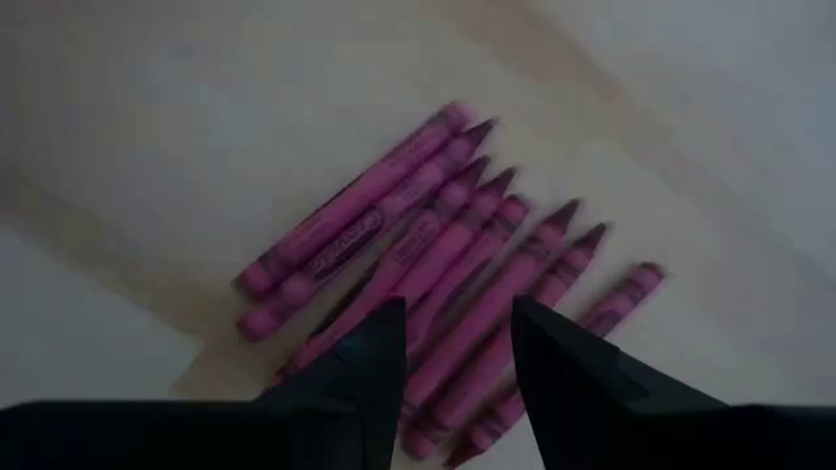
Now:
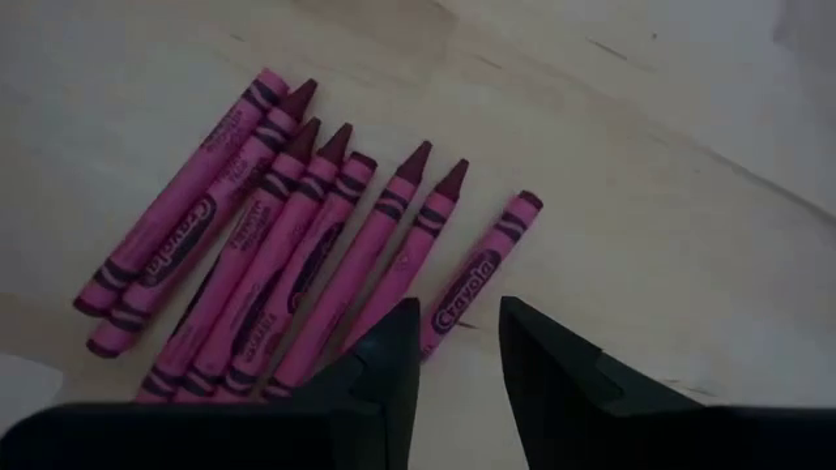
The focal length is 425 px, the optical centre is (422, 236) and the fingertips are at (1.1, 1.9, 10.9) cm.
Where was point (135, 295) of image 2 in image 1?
[291, 287]
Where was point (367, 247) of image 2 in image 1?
[510, 286]
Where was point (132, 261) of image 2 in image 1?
[296, 255]
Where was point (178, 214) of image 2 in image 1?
[348, 219]
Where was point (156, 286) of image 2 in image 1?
[313, 283]
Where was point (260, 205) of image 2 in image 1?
[427, 226]
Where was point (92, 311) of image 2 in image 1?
[248, 292]
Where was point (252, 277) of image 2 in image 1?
[402, 291]
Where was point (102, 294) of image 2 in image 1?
[263, 278]
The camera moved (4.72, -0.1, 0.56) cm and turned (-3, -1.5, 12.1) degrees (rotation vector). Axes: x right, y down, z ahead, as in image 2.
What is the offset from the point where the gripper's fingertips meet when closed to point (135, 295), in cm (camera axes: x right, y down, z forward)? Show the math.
Same point in image 1: (291, 287)
Lens distortion: small
Without the rotation = (291, 287) rotated by (3, 1.5, -12.1) degrees = (315, 289)
Shift in x = 315 - 135 = 180 px
Pixels from centre = 315 - 422 = -107 px
Depth = (focal length · move right - pixels from centre · move ahead) / shift = (425 · 4.72 - (-107) · 0.56) / 180 = (2006 - (-59.92)) / 180 = 2065.92 / 180 = 11.5 cm
Right of the camera = (x - centre x) · depth / focal length = (135 - 422) · 11.5 / 425 = -7.8 cm
Down from the camera = (y - centre y) · depth / focal length = (295 - 236) · 11.5 / 425 = 1.6 cm
Offset = (right, down, depth) - fingertips = (-7.8, 1.6, 11.5) - (1.1, 1.9, 10.9) = (-8.9, -0.3, 0.6) cm
Between the fingers? no
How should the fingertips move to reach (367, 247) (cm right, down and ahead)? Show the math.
Same point in image 1: (510, 286)
Lens distortion: small
Without the rotation = (510, 286) rotated by (3, 1.5, -12.1) degrees = (527, 243)
Shift in x = 527 - 367 = 160 px
Pixels from centre = 527 - 422 = 105 px
Depth = (focal length · move right - pixels from centre · move ahead) / shift = (425 · 4.72 - 105 · 0.56) / 160 = (2006 - 58.8) / 160 = 1947.2 / 160 = 12.2 cm
Right of the camera = (x - centre x) · depth / focal length = (367 - 422) · 12.2 / 425 = -1.6 cm
Down from the camera = (y - centre y) · depth / focal length = (247 - 236) · 12.2 / 425 = 0.3 cm
Offset = (right, down, depth) - fingertips = (-1.6, 0.3, 12.2) - (1.1, 1.9, 10.9) = (-2.7, -1.6, 1.3) cm
Between the fingers? no
